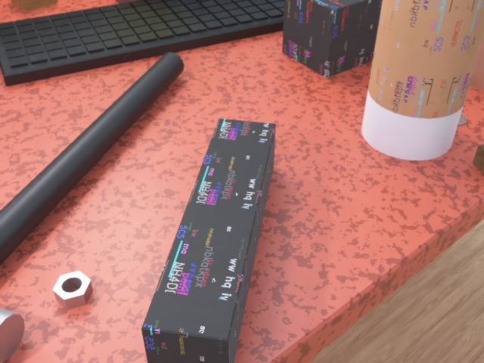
I'd like to know the distance between the box seen at (213, 250) and the spot at pixel (25, 63).
0.339 m
Please report the distance between the lens and the keyboard seen at (127, 34).
0.594 m
hey which is further back, the spot at pixel (44, 17) or the nut seen at (72, 283)
the spot at pixel (44, 17)
How far away from the viewer does the box seen at (213, 250) sit?
0.314 m
Taking 0.9 m as the threshold, is the spot at pixel (110, 82) beyond it from the camera?
nope
Tell me the distance from the viewpoint to the spot at pixel (25, 63).
0.543 m
